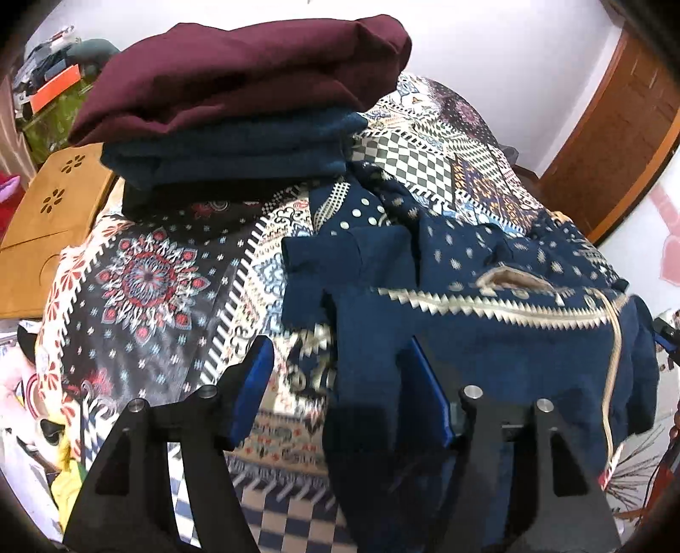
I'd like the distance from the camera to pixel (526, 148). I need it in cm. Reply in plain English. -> I'd say 148.8 centimetres.
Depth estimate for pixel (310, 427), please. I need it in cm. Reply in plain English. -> Estimated at 15.2 centimetres.
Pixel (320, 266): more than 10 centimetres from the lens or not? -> Yes.
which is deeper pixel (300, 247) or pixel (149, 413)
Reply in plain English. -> Pixel (300, 247), I'd say.
